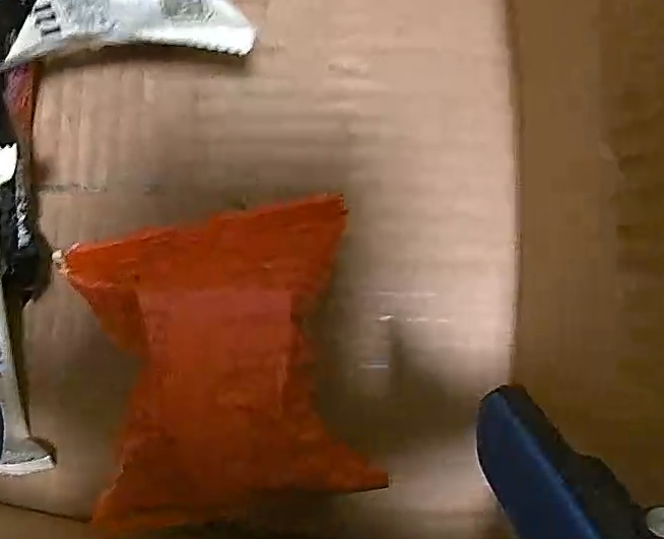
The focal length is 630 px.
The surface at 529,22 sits 7.4 inches from the camera.
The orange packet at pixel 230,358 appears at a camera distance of 6.0 inches.
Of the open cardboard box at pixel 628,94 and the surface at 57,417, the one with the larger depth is the surface at 57,417.
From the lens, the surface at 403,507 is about 7.7 inches away.
